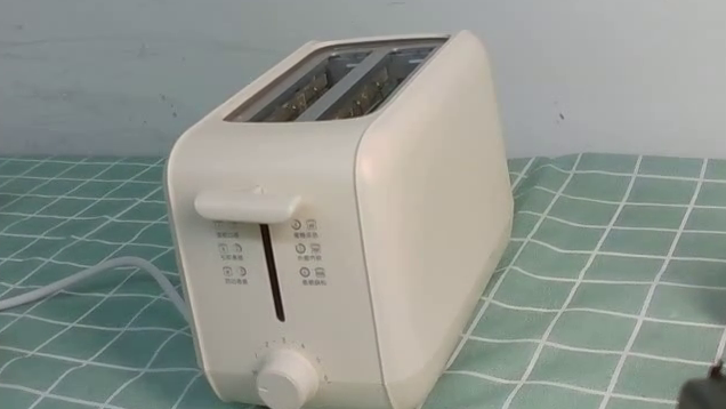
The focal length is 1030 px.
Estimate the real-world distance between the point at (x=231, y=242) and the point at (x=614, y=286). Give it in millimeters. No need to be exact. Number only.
269
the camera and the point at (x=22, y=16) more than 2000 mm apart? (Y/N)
N
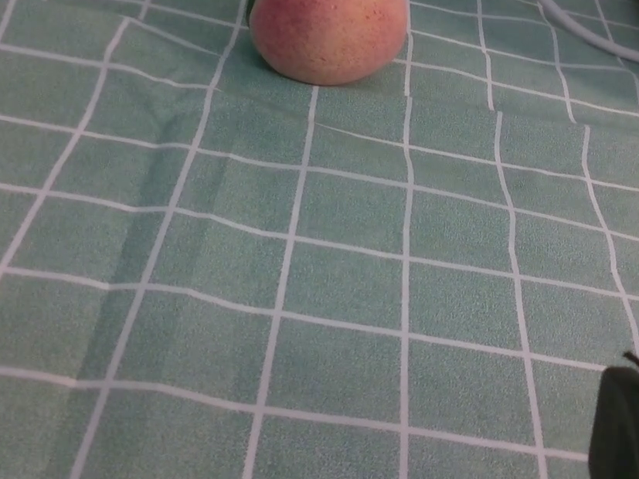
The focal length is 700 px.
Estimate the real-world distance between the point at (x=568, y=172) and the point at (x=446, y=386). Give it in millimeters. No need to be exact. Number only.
164
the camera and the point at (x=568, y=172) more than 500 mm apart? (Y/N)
N
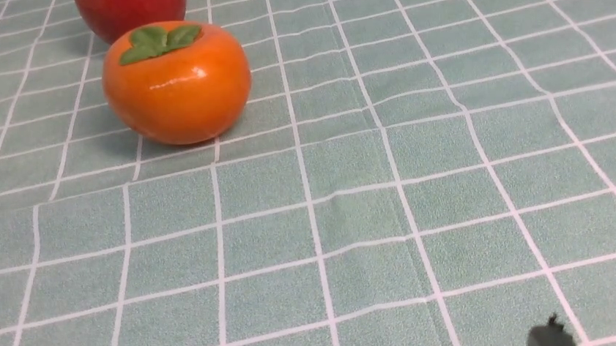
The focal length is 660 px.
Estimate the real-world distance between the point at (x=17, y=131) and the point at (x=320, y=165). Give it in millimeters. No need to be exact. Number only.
225
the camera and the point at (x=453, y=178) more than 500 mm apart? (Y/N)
N
